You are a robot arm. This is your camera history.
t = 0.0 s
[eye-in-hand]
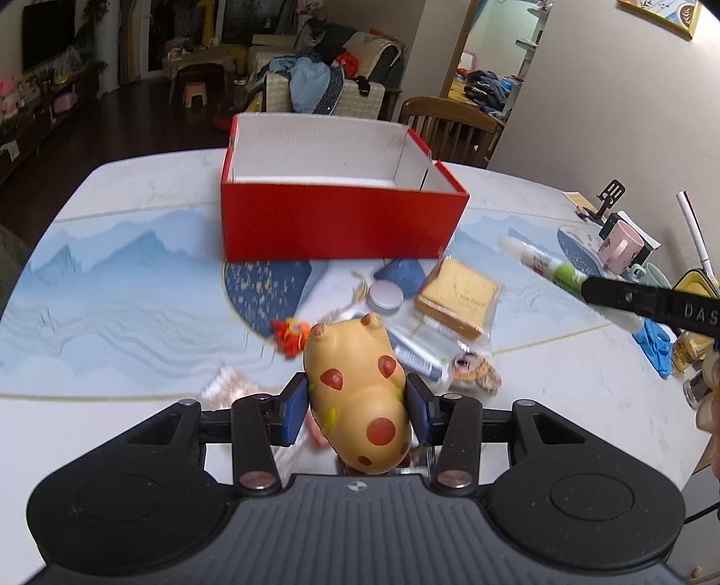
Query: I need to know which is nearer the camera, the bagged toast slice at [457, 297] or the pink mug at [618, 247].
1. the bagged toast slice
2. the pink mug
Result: 1
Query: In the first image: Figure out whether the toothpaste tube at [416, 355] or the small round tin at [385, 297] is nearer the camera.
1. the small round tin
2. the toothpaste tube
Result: 2
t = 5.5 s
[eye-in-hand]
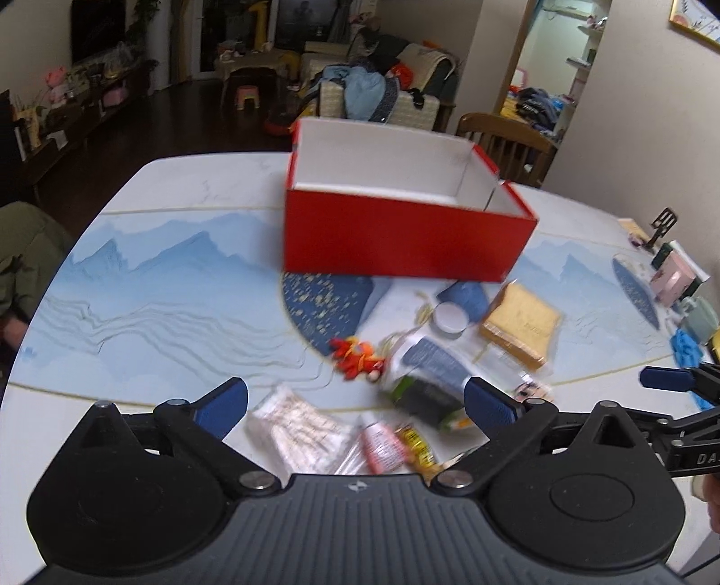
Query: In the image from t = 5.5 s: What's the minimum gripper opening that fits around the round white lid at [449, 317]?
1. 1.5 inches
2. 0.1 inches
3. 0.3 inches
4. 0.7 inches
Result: 1
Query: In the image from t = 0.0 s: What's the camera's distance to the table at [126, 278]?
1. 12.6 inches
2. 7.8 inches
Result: 1
